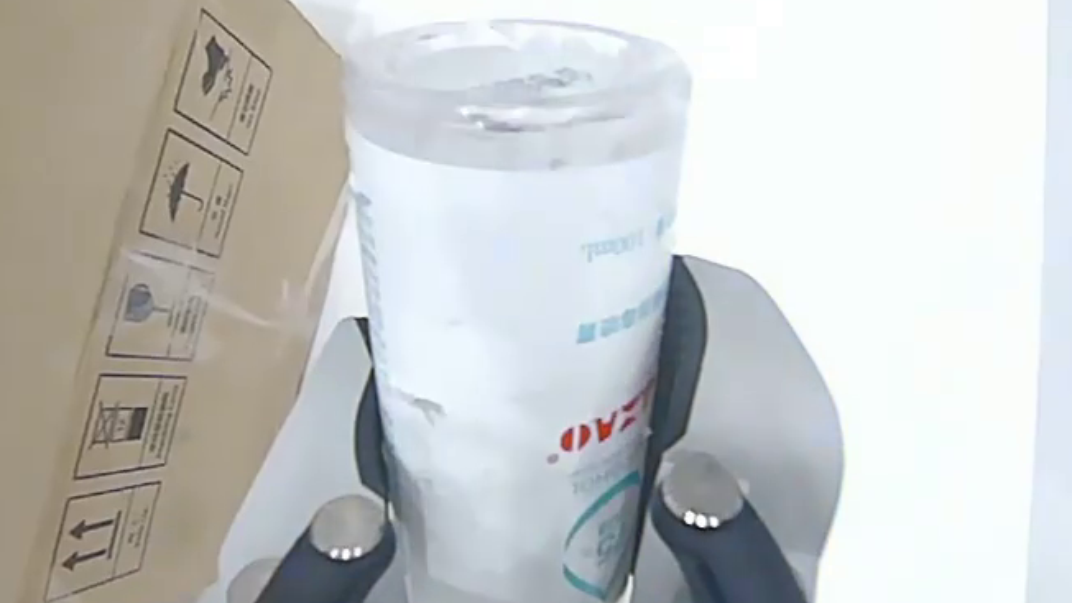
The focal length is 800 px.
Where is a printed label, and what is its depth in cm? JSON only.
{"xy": [508, 242], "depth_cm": 8.3}
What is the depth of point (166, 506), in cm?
28.4
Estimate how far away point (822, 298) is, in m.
0.361
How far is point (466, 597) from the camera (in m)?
0.107
